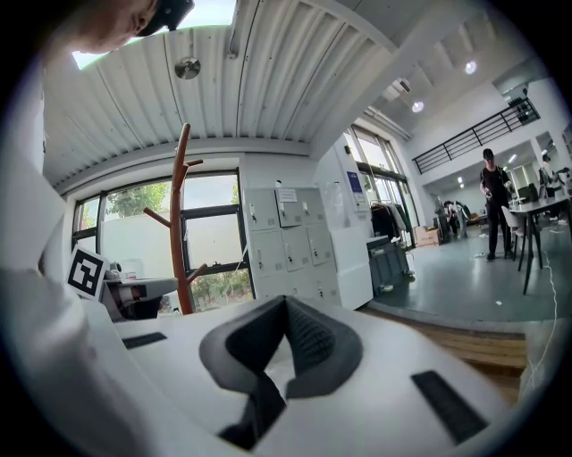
what is distance of the point at (281, 257) to the camera

129 cm.

Between the point at (246, 149) and the point at (357, 279), which is nearer the lens?

The point at (357, 279).

Say the depth of the point at (333, 137).

171 cm.

From the point at (246, 149), how far is the point at (281, 257)?

162 cm.

